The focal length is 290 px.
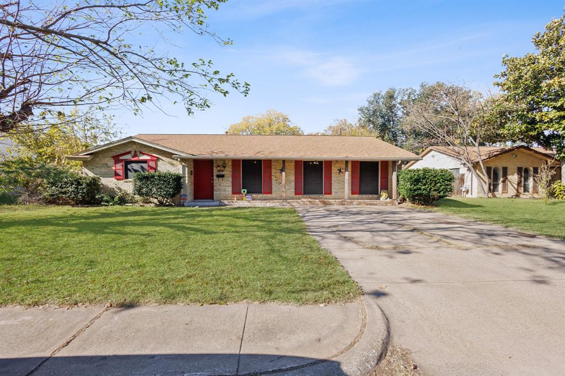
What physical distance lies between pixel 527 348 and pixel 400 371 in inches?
47.5

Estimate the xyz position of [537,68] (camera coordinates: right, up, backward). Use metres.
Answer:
(14.66, 6.86, -16.92)

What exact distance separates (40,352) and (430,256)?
18.1 ft

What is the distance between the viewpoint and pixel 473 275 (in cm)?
434

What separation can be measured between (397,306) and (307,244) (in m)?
2.88

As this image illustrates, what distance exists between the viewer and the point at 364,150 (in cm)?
1658

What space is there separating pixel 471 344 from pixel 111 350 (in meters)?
3.10

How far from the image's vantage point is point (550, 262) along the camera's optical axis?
4992 millimetres

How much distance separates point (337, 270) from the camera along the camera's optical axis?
443cm

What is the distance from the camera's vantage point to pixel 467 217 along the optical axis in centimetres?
1029

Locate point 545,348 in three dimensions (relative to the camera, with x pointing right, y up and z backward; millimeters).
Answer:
(2238, -1369, -2508)

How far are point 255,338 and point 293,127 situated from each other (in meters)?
43.0

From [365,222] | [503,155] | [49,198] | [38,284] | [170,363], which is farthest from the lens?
[503,155]

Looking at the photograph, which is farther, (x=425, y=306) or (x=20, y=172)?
(x=20, y=172)

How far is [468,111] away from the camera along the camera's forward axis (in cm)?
2302

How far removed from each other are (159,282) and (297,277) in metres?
1.87

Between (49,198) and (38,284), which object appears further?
(49,198)

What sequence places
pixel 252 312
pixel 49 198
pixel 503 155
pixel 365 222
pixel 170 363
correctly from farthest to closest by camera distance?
pixel 503 155 → pixel 49 198 → pixel 365 222 → pixel 252 312 → pixel 170 363

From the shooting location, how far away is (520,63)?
59.4 feet

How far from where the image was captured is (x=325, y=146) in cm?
1722

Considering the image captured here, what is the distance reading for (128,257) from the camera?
5.09m

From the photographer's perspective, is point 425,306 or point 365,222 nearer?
point 425,306

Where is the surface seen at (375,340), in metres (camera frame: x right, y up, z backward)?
(0.82, -1.35, -2.60)
